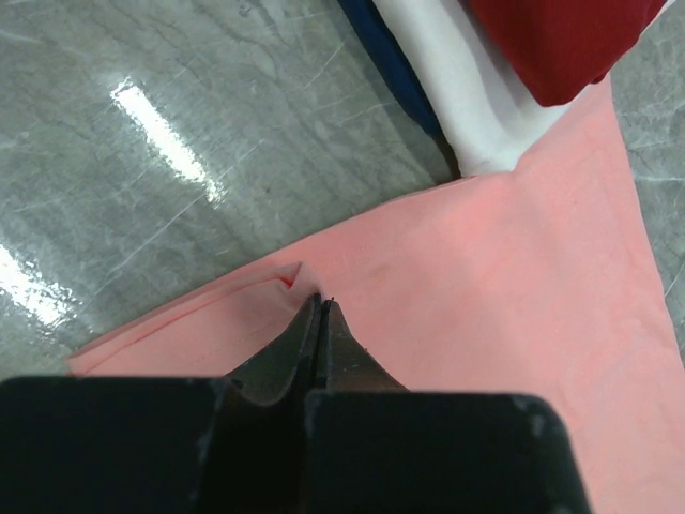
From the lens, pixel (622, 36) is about 15 centimetres away.
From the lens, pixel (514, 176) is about 25 centimetres away.
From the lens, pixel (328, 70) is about 20 centimetres away.
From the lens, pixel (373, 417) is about 3 centimetres away.
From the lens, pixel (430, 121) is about 21 centimetres away.
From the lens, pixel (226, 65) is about 18 centimetres away.
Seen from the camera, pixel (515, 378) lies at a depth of 27 centimetres.
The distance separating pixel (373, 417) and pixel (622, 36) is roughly 18 centimetres.
